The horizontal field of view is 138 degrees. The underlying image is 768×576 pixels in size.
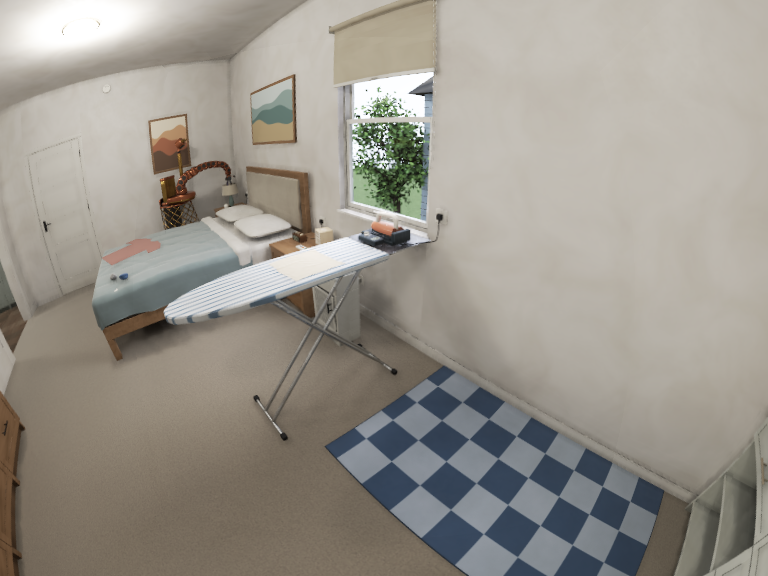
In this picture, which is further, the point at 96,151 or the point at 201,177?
the point at 201,177

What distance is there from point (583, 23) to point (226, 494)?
266.2 cm

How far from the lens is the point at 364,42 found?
1.665m

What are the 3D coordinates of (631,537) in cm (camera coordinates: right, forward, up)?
(119.6, 86.5, -120.6)

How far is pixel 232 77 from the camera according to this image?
3.447 m

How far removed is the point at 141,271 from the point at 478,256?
8.474ft

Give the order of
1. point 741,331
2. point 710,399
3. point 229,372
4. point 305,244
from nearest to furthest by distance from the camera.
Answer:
point 741,331
point 710,399
point 229,372
point 305,244

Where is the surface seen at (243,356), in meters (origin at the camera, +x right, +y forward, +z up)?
(-1.033, 2.159, -0.504)

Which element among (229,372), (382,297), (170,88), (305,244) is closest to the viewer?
(229,372)

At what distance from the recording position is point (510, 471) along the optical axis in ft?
4.459

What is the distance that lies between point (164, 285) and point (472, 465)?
2460mm

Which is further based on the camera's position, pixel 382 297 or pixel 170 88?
pixel 170 88

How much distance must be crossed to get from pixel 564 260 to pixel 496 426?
994mm

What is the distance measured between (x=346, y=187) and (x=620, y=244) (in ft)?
6.396

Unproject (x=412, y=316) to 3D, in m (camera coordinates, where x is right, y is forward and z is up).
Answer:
(0.200, 2.232, -0.200)

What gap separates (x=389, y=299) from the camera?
2.368 metres

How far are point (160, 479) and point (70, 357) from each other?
73.44 inches

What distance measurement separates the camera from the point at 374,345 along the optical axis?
2326 millimetres

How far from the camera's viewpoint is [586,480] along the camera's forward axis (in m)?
1.228

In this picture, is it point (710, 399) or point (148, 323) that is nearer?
point (710, 399)

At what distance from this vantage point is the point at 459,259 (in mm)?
1765

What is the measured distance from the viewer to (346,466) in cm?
142.5

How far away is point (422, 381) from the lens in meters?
1.985
